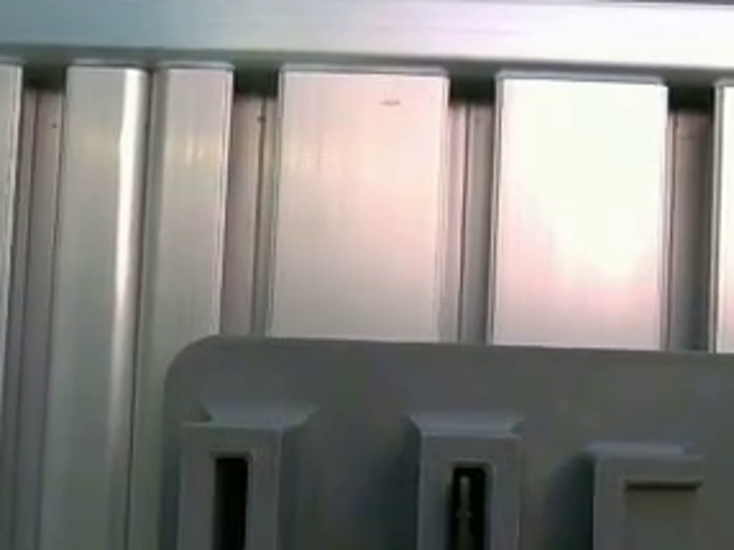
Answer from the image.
Depth to the point at (676, 356), please. Answer in centimetres. A rough figure will do. Digits only. -> 17
distance from camera to the point at (60, 530)? Answer in centimetres. A rough figure will do. Digits only. -> 18
Could you tell me how far apart the point at (387, 246) and the point at (671, 395) really are? Answer in centimetres. A rough figure will do. Digits only. -> 6
What distance is the point at (251, 70) from the camera at? Answer in centimetres. A rough figure will do. Digits only. -> 19
dist the point at (676, 356) to the point at (129, 152)? Answer in centimetres. A rough figure will do. Digits only. -> 10
Camera distance of the point at (387, 246)? Answer in centimetres. A rough figure will do. Digits only. -> 18
Would you say the point at (129, 152) sits under 9 centimeters away from the camera? -> no
Is the point at (671, 395) more distant from the camera than 20 centimeters? -> no
